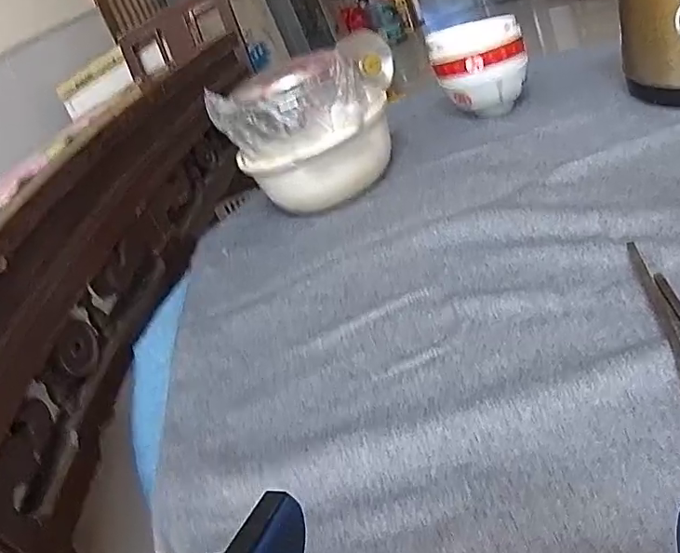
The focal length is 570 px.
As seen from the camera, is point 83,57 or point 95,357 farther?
point 83,57

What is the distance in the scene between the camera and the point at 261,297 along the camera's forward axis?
0.546 metres

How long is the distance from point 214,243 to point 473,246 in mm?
353

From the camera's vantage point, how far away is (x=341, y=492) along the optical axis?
0.320 meters

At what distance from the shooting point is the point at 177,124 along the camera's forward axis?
0.783 metres

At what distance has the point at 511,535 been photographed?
24.9 centimetres

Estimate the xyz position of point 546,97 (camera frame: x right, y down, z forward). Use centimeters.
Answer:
(24.7, -23.1, 66.1)

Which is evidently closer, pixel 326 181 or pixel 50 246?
pixel 50 246

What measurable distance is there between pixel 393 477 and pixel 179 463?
0.590ft

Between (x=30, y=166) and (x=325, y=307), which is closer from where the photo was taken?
(x=325, y=307)

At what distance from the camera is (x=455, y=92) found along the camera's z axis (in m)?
0.657

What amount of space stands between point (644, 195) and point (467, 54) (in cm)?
28.9

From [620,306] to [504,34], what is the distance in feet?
1.331

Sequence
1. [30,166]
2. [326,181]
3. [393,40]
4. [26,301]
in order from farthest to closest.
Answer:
[393,40] → [30,166] → [326,181] → [26,301]

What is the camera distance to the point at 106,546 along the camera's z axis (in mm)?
465

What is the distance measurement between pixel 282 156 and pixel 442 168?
0.560 feet

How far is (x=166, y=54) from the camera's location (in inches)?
64.55

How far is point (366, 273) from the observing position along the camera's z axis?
0.498 meters

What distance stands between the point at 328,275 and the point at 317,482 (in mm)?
226

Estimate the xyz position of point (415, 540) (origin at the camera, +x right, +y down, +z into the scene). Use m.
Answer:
(0.034, 0.135, 0.270)

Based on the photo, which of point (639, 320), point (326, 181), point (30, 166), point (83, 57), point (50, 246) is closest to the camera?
point (639, 320)

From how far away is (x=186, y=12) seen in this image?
1.584 m

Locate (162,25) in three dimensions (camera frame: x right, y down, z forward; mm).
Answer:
(-586, -771, 1601)
